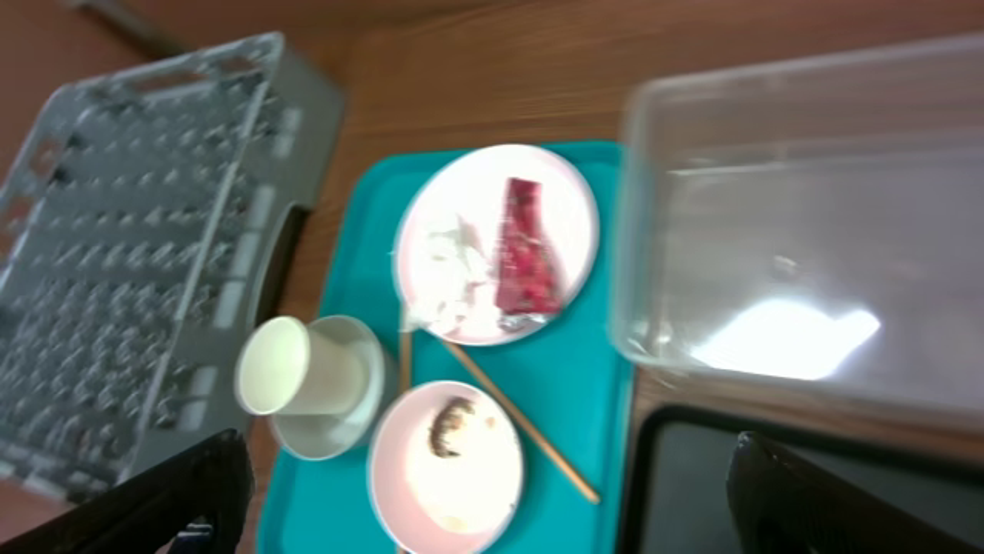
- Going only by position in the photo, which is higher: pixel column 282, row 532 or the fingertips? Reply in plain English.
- In the photo, the fingertips appear higher than pixel column 282, row 532.
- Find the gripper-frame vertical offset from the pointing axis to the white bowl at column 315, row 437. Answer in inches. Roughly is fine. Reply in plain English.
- Move 9 inches down.
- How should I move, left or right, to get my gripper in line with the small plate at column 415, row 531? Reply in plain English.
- Pretty sure it's left.
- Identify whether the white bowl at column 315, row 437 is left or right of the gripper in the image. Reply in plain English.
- Easy: left.
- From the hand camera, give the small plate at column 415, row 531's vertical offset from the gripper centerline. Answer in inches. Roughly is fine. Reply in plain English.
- 10 inches down in the wrist view.
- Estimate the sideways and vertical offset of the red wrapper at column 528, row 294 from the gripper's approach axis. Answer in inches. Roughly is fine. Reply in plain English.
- Shift 1 inch right and 4 inches down.
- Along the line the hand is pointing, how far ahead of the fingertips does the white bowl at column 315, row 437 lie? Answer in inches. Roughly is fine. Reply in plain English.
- Roughly 10 inches.
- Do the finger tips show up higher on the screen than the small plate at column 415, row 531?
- Yes.
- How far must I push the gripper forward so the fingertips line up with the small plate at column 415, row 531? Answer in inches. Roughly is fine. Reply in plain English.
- 7 inches ahead.
